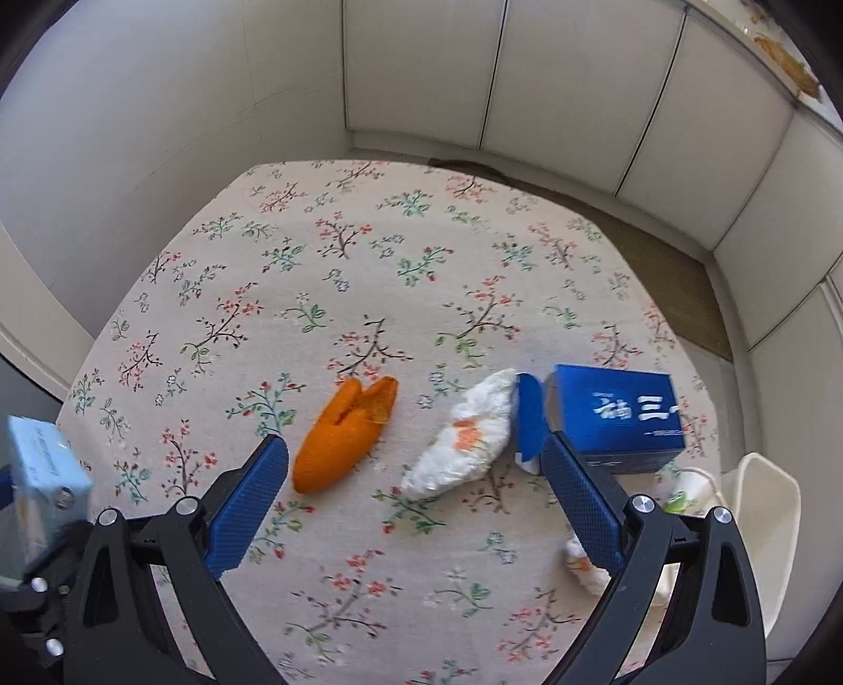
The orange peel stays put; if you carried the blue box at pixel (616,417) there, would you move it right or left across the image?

left

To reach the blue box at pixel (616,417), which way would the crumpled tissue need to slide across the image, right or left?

right

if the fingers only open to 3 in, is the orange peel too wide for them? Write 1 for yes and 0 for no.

0

